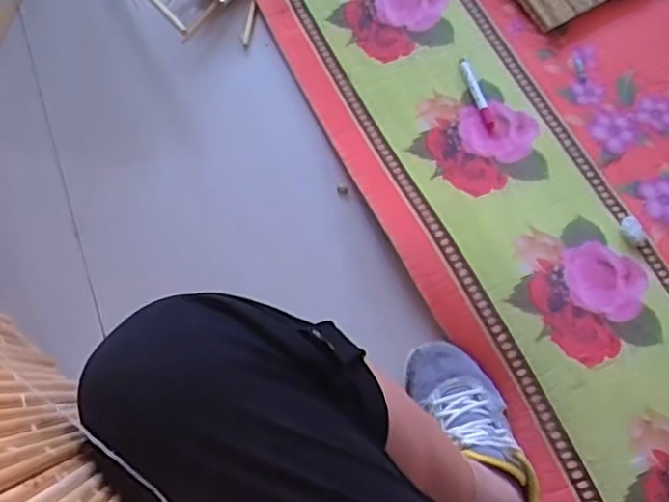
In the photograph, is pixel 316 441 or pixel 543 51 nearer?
pixel 316 441

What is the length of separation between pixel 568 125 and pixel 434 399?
1.272ft

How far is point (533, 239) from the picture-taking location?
0.725 meters

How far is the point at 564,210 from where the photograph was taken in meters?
0.757

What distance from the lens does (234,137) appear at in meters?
0.821

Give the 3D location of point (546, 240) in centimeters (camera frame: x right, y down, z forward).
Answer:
(24.2, -1.2, 72.6)

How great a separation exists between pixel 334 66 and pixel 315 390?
0.595 meters

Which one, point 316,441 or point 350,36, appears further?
point 350,36

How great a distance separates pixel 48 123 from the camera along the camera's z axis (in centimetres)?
83.9

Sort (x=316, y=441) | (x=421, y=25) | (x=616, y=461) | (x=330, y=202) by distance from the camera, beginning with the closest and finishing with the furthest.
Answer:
(x=316, y=441)
(x=616, y=461)
(x=330, y=202)
(x=421, y=25)

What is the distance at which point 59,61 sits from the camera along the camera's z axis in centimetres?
87.6

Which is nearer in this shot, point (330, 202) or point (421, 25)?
point (330, 202)

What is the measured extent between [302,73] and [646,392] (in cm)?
56.4

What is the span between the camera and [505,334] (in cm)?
69.3

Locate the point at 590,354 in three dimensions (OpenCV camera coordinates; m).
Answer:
(0.275, 0.112, 0.685)

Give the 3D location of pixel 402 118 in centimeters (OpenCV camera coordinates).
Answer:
(8.6, -16.9, 81.2)

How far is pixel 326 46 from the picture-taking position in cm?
85.9

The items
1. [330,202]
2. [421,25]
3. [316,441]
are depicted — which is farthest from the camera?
[421,25]

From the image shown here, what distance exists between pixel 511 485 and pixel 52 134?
69.2 centimetres

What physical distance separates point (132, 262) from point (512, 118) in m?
0.509

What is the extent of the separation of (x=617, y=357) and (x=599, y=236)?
0.473 ft

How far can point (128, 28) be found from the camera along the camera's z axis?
0.883 meters

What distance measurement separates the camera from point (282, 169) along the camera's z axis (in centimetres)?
80.2
